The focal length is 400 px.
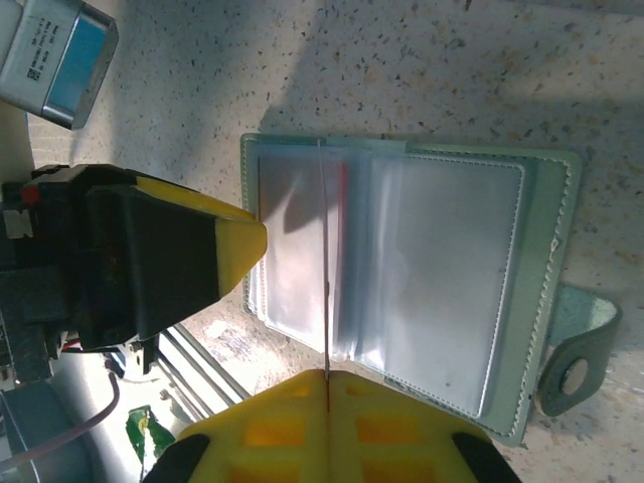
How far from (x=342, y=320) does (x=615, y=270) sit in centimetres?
10.2

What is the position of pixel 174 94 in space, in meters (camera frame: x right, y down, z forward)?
(-0.098, -0.100, 0.259)

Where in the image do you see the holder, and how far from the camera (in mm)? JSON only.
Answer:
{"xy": [453, 292], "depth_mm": 145}

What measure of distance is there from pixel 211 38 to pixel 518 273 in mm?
203

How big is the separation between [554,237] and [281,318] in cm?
14.6

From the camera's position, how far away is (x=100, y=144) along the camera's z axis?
358 millimetres

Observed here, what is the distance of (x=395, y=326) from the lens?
6.52 inches

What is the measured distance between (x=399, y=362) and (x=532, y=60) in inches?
4.80

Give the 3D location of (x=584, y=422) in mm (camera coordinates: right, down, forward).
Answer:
(87, 59, 129)

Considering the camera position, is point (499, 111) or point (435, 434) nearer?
point (435, 434)

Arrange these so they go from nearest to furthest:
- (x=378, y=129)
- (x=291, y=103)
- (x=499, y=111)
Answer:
(x=499, y=111)
(x=378, y=129)
(x=291, y=103)

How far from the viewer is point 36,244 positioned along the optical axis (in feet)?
0.438

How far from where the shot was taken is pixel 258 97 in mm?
206

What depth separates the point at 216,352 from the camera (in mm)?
282

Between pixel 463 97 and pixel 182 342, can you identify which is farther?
pixel 182 342

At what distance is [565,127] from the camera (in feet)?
0.387

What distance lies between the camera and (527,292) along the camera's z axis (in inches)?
5.04

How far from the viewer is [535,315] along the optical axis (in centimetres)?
12.8
